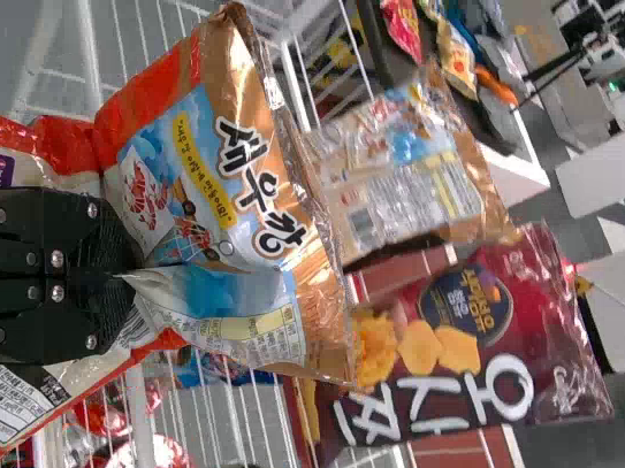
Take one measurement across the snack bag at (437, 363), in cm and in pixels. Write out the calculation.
Physical size ≈ 24.0 cm
Opposite edges: (289, 412), (579, 317)
Size in pixels = √((579 - 289)² + (412 - 317)²) = 305 px
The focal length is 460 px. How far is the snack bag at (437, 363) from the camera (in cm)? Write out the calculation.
Distance = focal length × physical size / size in pixels = 460 × 24.0 / 305 = 36.2 cm
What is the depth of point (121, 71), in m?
1.620
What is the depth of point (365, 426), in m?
0.359
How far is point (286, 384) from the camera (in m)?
0.392
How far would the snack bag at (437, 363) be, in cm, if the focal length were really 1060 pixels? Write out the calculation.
Distance = focal length × physical size / size in pixels = 1060 × 24.0 / 305 = 83.4 cm
